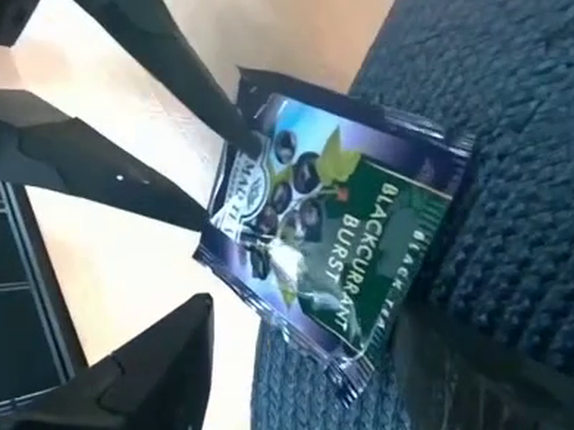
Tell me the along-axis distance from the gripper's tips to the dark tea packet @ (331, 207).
12 mm
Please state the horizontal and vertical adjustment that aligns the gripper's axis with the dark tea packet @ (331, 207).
5 mm right, 23 mm up
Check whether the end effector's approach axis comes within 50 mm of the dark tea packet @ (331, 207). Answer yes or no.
yes
